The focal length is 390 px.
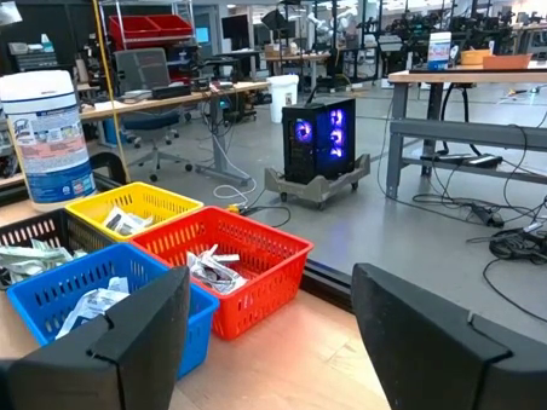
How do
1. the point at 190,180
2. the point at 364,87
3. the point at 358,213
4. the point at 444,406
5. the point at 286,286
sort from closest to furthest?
the point at 444,406 → the point at 286,286 → the point at 358,213 → the point at 190,180 → the point at 364,87

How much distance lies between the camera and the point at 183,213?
44.5 centimetres

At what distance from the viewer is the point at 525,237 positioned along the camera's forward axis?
2220 millimetres

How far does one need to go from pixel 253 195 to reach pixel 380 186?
993 mm

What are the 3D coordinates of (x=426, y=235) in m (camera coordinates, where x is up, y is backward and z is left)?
(-0.178, -2.373, -0.879)

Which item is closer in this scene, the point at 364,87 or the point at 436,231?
the point at 436,231

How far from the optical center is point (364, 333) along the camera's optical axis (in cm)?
9.9

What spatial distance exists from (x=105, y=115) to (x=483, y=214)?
96.34 inches

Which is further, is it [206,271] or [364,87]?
[364,87]

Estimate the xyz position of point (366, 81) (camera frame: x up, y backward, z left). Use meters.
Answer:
(1.722, -5.665, -1.269)

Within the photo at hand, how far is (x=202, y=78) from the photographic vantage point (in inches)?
127.78

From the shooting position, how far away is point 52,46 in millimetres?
5524

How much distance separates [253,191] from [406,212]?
3.862ft

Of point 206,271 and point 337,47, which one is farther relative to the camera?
point 337,47

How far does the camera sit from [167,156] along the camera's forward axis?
4.106 meters

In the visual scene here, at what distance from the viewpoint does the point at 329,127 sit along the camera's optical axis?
287.6 centimetres

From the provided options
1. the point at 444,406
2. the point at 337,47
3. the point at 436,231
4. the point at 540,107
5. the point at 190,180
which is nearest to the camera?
the point at 444,406

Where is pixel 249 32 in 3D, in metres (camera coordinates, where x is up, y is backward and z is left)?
(2.443, -5.557, 0.351)

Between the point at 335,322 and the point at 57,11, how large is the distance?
674.7cm

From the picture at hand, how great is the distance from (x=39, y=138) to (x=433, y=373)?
0.639 meters

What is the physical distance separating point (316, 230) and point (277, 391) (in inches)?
90.18

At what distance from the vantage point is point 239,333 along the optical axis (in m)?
0.326

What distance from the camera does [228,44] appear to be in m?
5.753
